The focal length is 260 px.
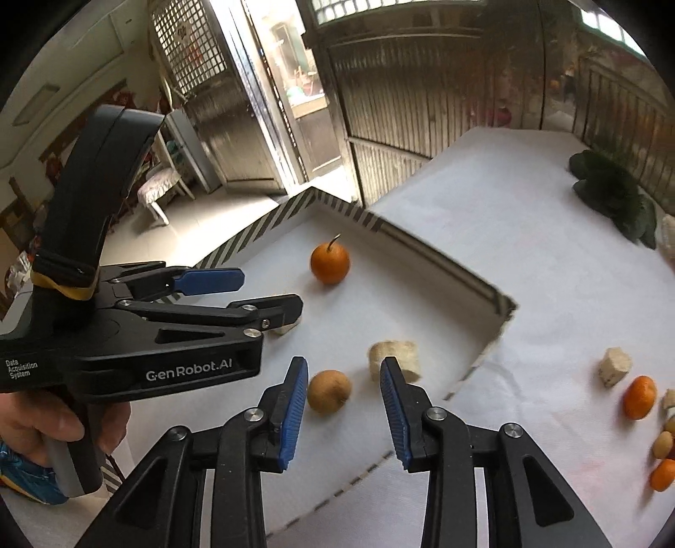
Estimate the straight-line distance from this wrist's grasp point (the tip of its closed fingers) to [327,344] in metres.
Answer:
0.056

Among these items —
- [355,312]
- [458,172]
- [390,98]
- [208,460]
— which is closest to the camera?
[208,460]

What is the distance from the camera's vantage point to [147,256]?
191.1cm

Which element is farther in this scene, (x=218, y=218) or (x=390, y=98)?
(x=218, y=218)

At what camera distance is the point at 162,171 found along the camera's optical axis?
197.3 centimetres

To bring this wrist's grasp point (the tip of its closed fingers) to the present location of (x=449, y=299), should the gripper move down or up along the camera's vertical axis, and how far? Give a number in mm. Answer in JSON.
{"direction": "up", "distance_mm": 36}

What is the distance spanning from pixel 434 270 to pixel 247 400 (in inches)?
6.55

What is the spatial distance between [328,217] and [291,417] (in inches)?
8.30

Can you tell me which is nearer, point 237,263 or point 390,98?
point 237,263

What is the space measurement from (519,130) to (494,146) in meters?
0.130

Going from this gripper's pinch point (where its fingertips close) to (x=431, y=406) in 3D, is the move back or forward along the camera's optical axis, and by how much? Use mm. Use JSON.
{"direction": "back", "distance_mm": 46}

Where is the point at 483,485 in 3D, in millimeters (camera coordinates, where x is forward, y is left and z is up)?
(107, -85, -111)

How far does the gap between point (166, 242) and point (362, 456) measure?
248.6 cm

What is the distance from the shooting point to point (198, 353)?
0.079 m

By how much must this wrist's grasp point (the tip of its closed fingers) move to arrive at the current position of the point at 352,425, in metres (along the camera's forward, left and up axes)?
(0.018, -0.007, -0.042)

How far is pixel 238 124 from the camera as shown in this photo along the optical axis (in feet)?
4.674

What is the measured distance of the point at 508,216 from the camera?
0.220 meters

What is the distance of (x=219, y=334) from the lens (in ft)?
0.300

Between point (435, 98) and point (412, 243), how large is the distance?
24.68 inches

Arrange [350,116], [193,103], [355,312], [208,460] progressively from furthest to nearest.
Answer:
1. [193,103]
2. [350,116]
3. [355,312]
4. [208,460]

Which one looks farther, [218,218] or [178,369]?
[218,218]

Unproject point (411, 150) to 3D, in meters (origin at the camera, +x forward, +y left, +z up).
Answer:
(0.733, -0.235, 0.488)

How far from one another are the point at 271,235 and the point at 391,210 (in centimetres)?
12.8

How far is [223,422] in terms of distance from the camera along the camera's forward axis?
0.164 m

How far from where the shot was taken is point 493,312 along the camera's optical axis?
151mm

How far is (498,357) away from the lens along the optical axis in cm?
15.0

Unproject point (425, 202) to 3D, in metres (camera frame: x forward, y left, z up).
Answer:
(0.256, -0.092, 0.104)
